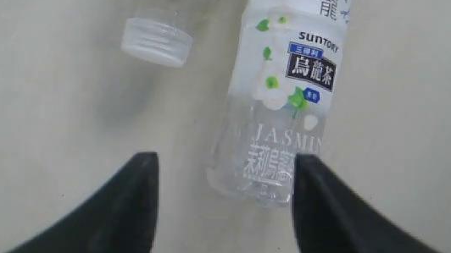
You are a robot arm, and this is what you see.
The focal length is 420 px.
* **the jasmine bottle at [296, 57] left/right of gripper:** right
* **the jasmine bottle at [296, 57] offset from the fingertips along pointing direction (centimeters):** 11.4
